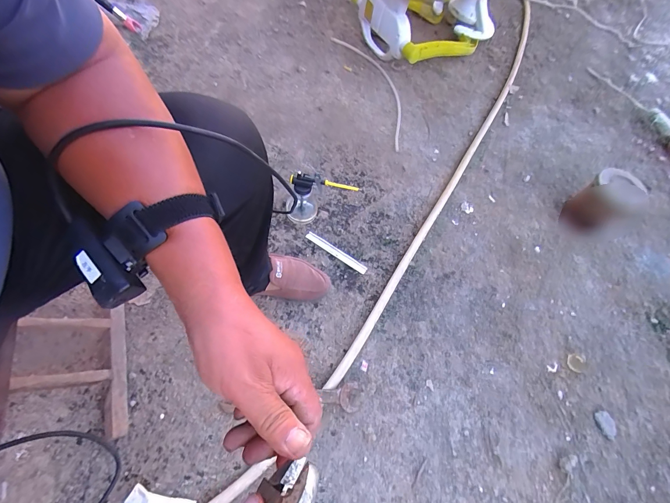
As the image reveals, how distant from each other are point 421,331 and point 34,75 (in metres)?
0.723

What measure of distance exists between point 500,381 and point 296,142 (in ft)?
2.799

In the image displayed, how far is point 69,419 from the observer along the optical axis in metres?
0.605

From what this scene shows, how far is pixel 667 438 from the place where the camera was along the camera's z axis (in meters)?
0.654

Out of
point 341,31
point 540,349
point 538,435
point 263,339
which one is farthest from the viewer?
point 341,31

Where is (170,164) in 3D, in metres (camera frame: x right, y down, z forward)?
(-0.133, -0.071, 0.263)

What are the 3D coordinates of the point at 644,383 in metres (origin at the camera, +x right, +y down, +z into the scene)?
(0.667, 0.285, 0.698)

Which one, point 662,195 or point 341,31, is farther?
point 341,31

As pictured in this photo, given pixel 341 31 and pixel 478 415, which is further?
pixel 341 31

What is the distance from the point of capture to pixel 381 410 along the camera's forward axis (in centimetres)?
65.9

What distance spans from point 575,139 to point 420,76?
532mm

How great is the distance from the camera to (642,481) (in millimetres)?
617

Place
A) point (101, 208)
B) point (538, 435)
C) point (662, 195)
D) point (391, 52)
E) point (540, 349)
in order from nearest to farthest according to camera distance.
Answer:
point (101, 208) → point (538, 435) → point (540, 349) → point (662, 195) → point (391, 52)

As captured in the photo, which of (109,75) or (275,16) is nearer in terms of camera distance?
(109,75)

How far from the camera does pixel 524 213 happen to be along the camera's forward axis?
2.888 ft

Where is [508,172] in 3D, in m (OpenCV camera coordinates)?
(0.506, -0.230, 0.945)

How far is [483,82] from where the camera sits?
110.5 centimetres

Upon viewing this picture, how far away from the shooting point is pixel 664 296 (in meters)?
0.780

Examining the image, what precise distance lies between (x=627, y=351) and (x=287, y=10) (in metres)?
1.722

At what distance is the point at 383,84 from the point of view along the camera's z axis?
45.71 inches

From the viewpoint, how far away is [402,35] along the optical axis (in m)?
1.174

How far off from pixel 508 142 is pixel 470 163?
0.151 metres

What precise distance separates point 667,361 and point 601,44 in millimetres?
1001
